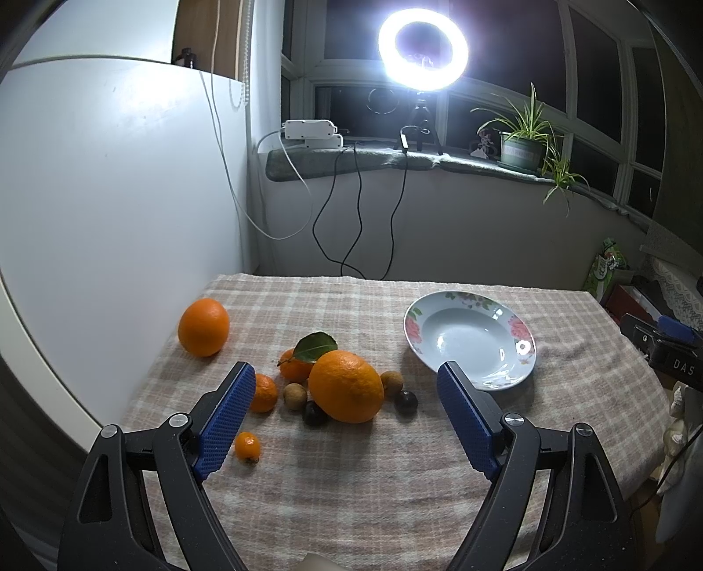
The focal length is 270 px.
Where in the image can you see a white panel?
(110,198)

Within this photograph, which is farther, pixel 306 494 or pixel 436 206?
pixel 436 206

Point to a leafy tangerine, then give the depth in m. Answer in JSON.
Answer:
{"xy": [297, 363], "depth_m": 0.270}

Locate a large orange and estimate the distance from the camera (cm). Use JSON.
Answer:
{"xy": [346, 387], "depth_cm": 21.0}

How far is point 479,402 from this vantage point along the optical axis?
7.9cm

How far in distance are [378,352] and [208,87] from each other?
54.3 cm

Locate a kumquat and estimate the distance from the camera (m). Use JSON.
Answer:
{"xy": [247, 446], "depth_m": 0.194}

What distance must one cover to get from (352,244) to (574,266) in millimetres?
811

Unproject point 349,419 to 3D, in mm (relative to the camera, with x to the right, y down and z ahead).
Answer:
(3, 109, 215)

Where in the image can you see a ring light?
(423,48)

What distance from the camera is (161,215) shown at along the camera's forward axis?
1.030 ft

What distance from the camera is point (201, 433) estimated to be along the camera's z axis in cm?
6.5

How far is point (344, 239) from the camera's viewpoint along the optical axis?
0.695 meters

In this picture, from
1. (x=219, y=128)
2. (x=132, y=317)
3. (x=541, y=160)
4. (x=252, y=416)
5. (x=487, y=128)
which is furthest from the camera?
(x=487, y=128)

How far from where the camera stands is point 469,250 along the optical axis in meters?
0.712

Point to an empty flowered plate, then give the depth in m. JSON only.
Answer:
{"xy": [470, 339], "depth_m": 0.331}

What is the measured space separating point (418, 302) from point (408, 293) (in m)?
0.078

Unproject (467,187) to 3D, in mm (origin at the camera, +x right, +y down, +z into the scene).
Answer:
(314, -272, 616)

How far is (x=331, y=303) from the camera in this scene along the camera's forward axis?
1.321 ft

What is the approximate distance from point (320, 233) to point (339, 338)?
41.0cm

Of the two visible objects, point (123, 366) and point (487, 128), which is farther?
point (487, 128)

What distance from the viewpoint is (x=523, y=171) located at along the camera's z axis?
0.600 m

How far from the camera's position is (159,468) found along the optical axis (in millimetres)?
47
